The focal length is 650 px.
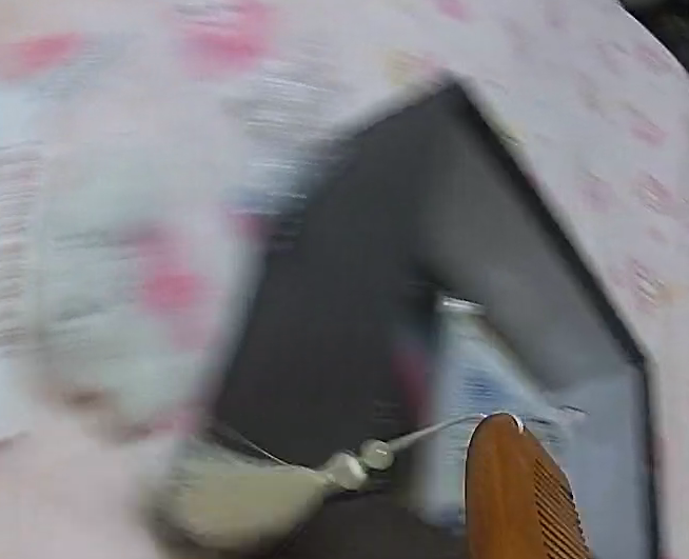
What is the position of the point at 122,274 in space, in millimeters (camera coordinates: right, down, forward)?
(-86, -6, 242)

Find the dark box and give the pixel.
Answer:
(463,338)

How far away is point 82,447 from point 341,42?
28.8 cm

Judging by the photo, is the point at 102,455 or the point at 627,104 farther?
the point at 627,104

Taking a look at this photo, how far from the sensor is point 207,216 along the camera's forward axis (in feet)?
0.92

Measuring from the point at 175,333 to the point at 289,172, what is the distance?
11.6 cm

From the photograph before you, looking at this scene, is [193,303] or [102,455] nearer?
[102,455]

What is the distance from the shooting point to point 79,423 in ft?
0.68

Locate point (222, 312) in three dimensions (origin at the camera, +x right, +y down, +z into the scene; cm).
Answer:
(-5.1, 1.2, 27.0)

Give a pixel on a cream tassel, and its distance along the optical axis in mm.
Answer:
(254,497), 214 mm

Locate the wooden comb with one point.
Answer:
(528,552)

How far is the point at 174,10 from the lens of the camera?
0.966 feet

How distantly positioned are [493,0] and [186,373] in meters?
0.53

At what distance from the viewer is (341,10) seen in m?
0.40

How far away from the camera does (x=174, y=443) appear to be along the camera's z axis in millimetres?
230

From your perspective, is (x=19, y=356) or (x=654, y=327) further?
(x=654, y=327)

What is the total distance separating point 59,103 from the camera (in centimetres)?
24.1

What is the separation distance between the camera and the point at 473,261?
0.38 meters

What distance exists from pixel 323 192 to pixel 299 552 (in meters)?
0.17

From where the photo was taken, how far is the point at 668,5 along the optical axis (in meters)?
1.68
